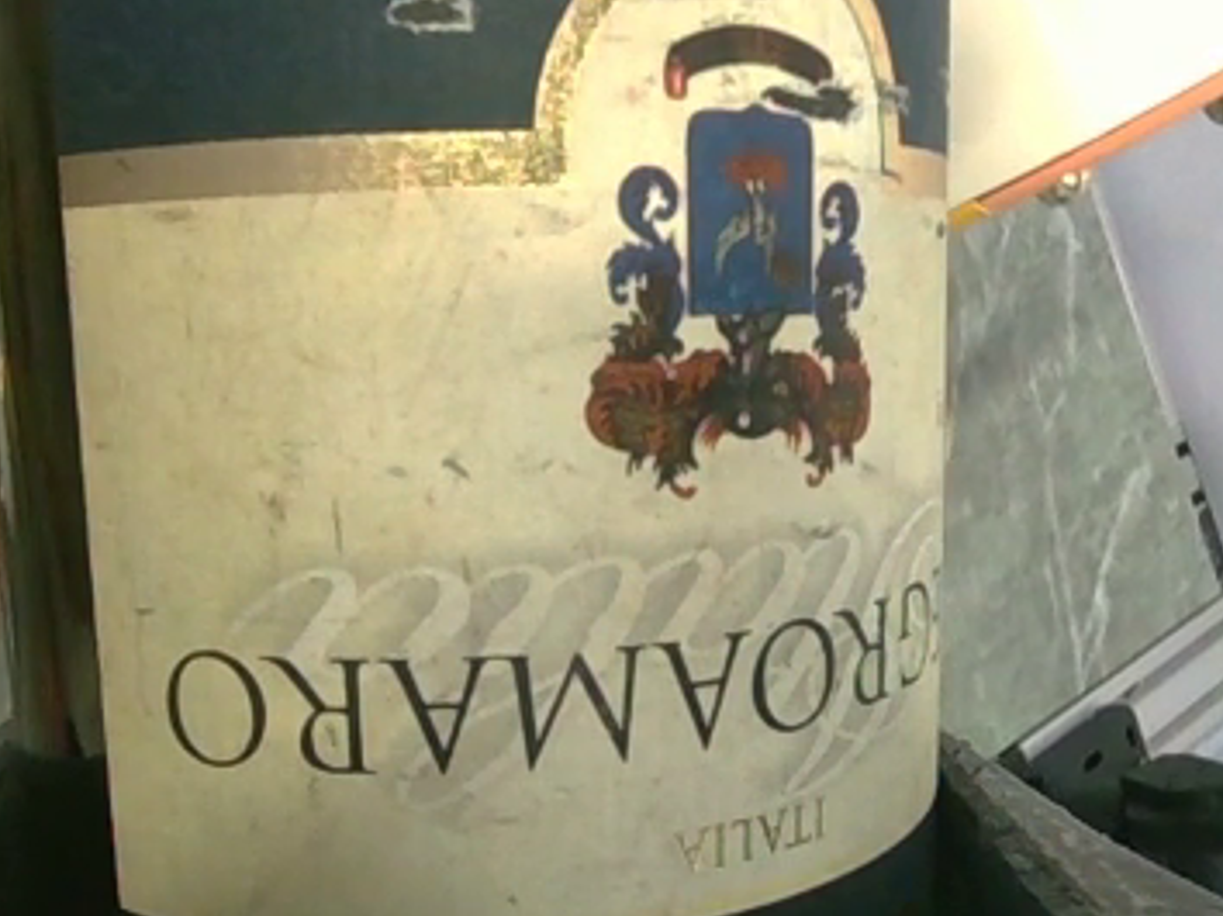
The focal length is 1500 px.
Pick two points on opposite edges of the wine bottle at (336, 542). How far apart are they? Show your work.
Actual size ~ 6.7 cm
Edges: (12, 542), (937, 542)
Size in the image = 937 - 12 = 925 px
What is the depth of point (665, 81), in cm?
9.1
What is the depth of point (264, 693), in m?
0.094
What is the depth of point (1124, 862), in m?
0.102
